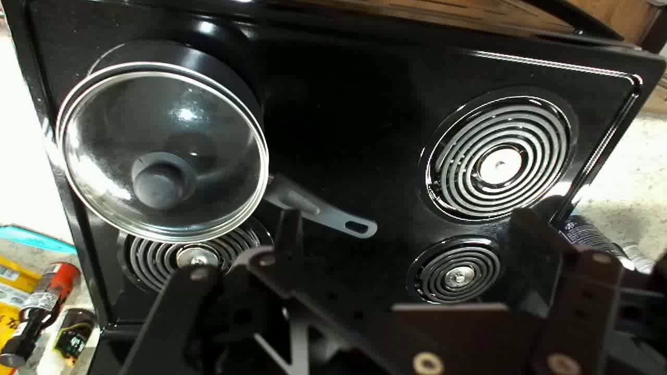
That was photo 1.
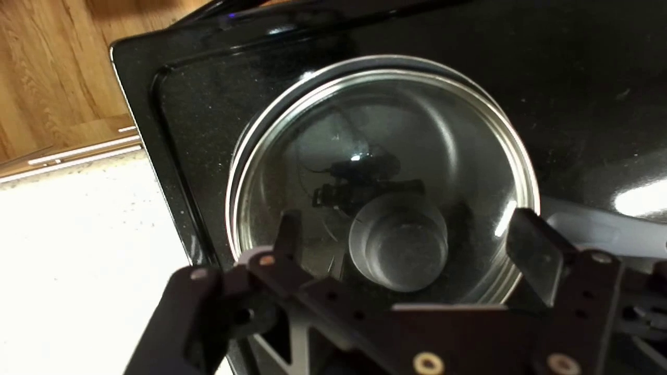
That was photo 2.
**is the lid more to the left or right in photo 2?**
Right.

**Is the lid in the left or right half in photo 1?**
Left.

